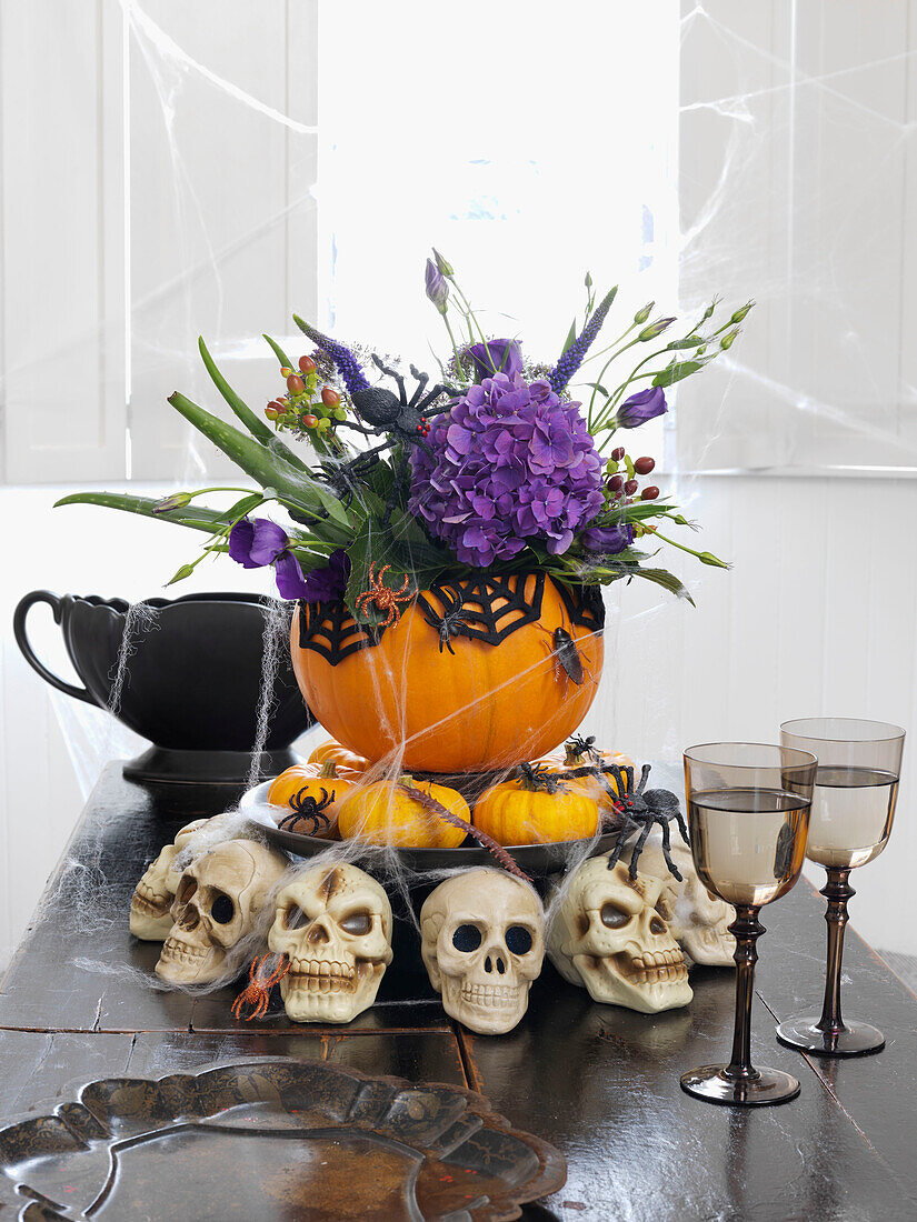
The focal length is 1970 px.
Looking through the camera, the carved pumpkin at x=455, y=673 is about 1.38 metres away.
The black urn with handle at x=180, y=681 sits 1.79 metres from the camera.
The z-distance from the camera to pixel x=243, y=863 is 1.33 metres.
